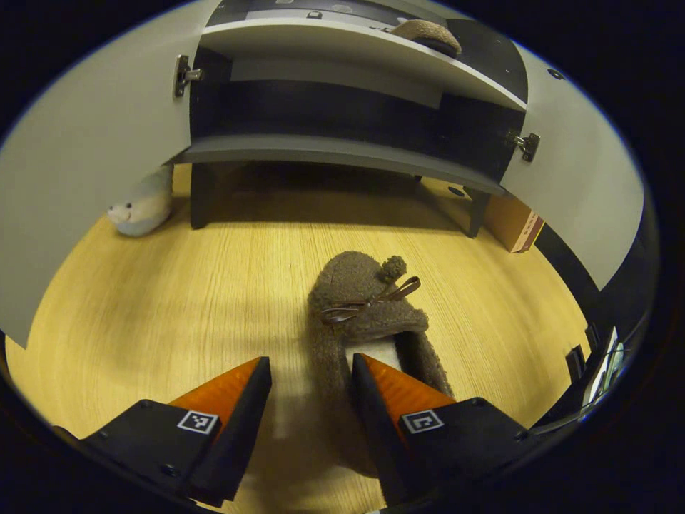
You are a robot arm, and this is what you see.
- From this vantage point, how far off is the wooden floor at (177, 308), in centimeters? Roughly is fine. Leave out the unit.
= 18
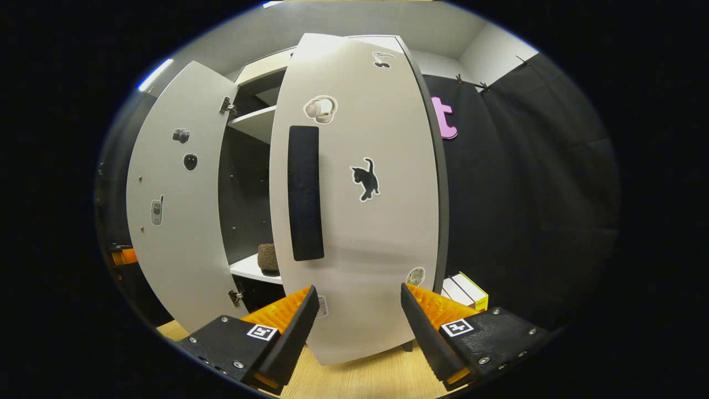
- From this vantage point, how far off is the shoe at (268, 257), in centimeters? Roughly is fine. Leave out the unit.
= 35
